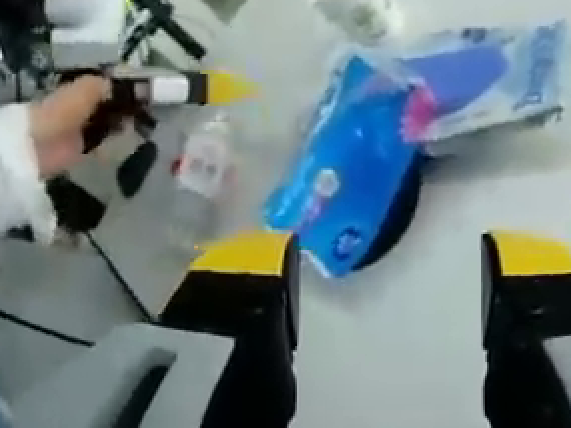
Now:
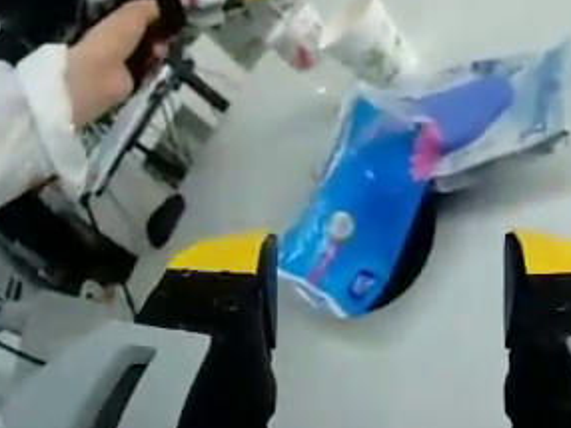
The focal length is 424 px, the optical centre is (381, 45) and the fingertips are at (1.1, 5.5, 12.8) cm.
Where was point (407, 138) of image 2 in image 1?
[399, 99]
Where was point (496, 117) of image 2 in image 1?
[488, 85]
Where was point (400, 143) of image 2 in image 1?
[391, 103]
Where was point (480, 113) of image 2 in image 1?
[472, 80]
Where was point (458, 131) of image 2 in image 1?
[450, 95]
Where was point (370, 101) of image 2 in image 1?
[364, 60]
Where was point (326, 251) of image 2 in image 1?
[312, 208]
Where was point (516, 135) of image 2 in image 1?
[509, 105]
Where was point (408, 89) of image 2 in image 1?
[397, 49]
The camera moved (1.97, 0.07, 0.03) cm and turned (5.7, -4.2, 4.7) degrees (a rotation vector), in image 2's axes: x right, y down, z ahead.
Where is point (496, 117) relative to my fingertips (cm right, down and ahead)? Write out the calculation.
In image 1: (488, 85)
Lens distortion: small
With the camera's turn undone = (488, 85) rotated by (-5.7, 4.2, -4.7) degrees = (528, 119)
Shift in x = 528 - 496 = 32 px
Pixels from centre = 528 - 381 = 147 px
Depth = (focal length × move right - pixels from centre × move ahead) / shift = (424 × 1.97 - 147 × 0.03) / 32 = (835.28 - 4.41) / 32 = 830.87 / 32 = 26.0 cm
Right of the camera ≈ 7.3 cm
Down from the camera ≈ 4.5 cm
Offset = (right, down, depth) - fingertips = (7.3, 4.5, 26.0) - (1.1, 5.5, 12.8) = (6.2, -1.0, 13.2) cm
Between the fingers? no
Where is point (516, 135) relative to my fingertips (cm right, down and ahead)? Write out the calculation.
In image 1: (509, 105)
Lens distortion: small
With the camera's turn undone = (509, 105) rotated by (-5.7, 4.2, -4.7) degrees = (553, 138)
Shift in x = 553 - 516 = 37 px
Pixels from centre = 553 - 381 = 172 px
Depth = (focal length × move right - pixels from centre × move ahead) / shift = (424 × 1.97 - 172 × 0.03) / 37 = (835.28 - 5.16) / 37 = 830.12 / 37 = 22.4 cm
Right of the camera ≈ 7.5 cm
Down from the camera ≈ 5.0 cm
Offset = (right, down, depth) - fingertips = (7.5, 5.0, 22.4) - (1.1, 5.5, 12.8) = (6.4, -0.5, 9.6) cm
Between the fingers? no
